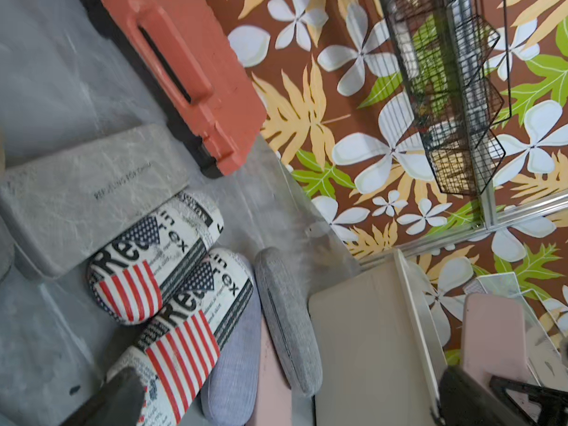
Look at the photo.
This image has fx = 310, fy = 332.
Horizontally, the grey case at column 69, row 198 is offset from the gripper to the left.
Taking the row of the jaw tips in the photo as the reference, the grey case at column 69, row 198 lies above it.
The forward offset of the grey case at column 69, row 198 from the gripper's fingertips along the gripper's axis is 12.5 cm.
